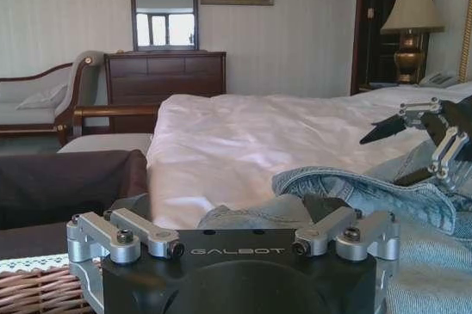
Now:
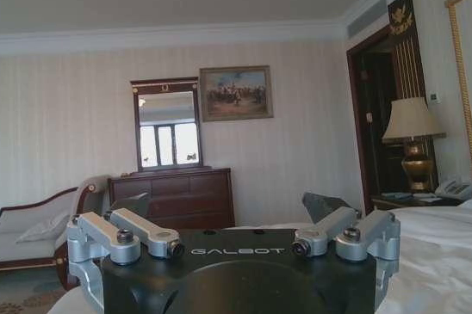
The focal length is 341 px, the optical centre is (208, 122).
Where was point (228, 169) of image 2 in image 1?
[223, 53]
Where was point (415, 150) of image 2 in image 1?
[410, 43]
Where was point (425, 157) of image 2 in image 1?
[418, 50]
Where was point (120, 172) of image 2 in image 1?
[115, 49]
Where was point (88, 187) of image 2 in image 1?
[84, 60]
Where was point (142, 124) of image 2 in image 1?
[138, 2]
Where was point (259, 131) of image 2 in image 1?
[258, 18]
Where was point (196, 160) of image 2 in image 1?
[192, 43]
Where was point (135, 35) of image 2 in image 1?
out of view
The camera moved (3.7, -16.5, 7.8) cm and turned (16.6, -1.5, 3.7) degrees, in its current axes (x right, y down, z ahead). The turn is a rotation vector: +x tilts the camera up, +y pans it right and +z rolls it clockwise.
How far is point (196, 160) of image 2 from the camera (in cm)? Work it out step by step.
Same point in image 1: (192, 43)
Lens distortion: small
With the camera's turn undone = (192, 43) rotated by (-16.6, 1.5, -3.7) degrees = (199, 144)
Shift in y = 144 - 160 = -16 px
Pixels from centre = 144 - 122 = 22 px
Depth = (focal length · move down - pixels from centre · move ahead) / shift = (341 · (-16.5) - 22 · 7.8) / (-16) = (-5626.5 - 171.6) / (-16) = -5798.1 / (-16) = 362.4 cm
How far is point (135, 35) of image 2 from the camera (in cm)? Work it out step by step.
Same point in image 1: out of view, so can't triangulate
Estimated depth ≈ 378.7 cm
